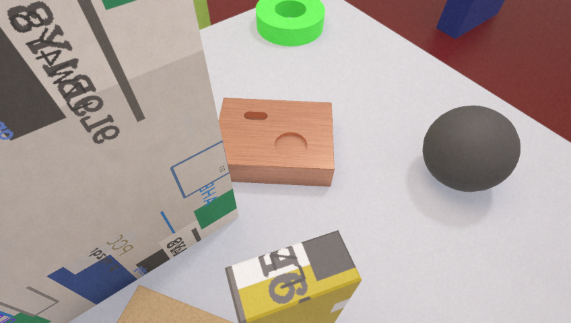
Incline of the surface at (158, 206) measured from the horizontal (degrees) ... 90
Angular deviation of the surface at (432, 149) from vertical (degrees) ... 11
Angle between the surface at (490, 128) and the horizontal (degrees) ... 11
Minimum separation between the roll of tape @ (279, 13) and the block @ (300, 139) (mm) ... 97
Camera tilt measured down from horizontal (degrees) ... 54
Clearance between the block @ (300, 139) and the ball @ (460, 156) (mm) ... 61
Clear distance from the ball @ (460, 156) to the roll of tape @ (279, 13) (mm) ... 155
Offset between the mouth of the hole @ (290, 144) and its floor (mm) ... 3
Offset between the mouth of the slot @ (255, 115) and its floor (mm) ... 8
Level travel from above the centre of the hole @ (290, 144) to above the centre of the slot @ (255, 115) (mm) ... 38
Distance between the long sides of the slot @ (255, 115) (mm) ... 8
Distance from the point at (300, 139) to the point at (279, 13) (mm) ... 181
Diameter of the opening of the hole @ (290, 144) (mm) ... 23
